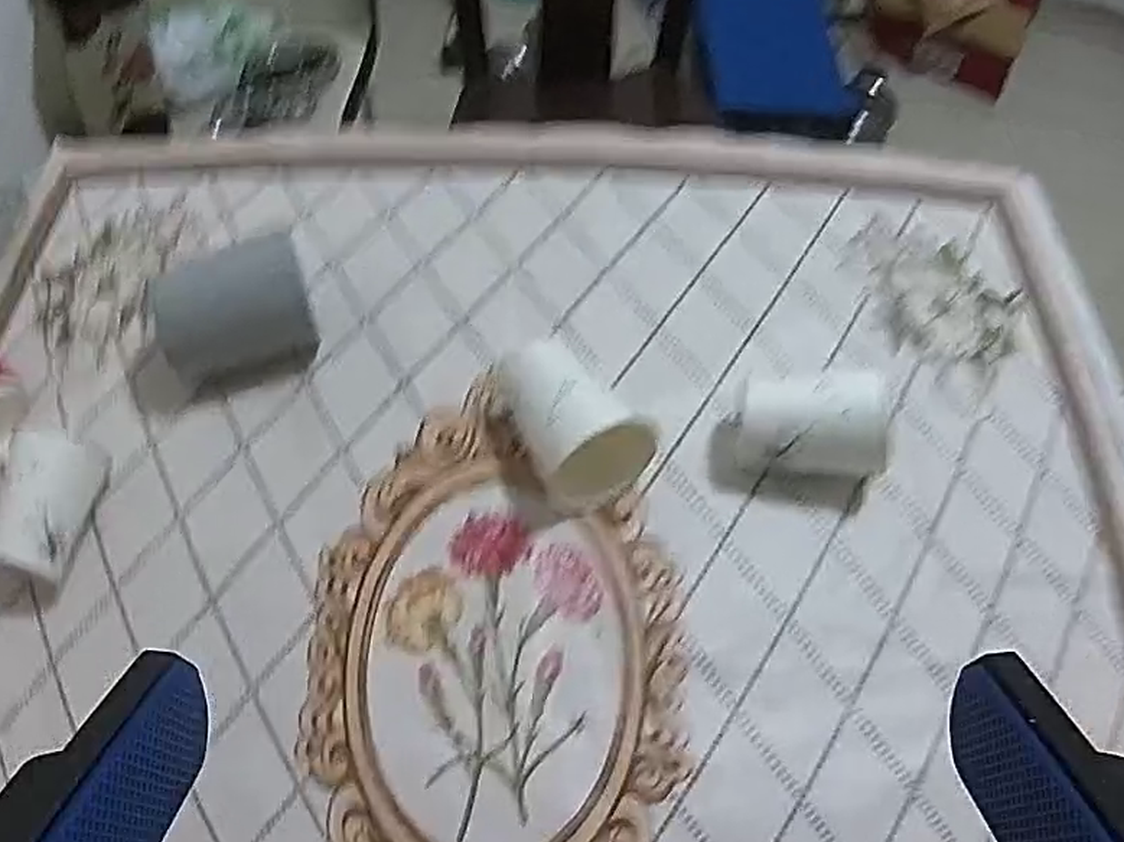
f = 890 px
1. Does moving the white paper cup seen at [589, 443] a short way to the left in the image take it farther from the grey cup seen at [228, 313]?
No.
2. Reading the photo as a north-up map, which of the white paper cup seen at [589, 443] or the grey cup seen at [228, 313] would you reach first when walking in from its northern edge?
The grey cup.
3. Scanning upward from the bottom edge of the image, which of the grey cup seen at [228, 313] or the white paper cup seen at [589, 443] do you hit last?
The grey cup.
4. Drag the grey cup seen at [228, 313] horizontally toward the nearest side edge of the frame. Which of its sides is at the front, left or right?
Left.
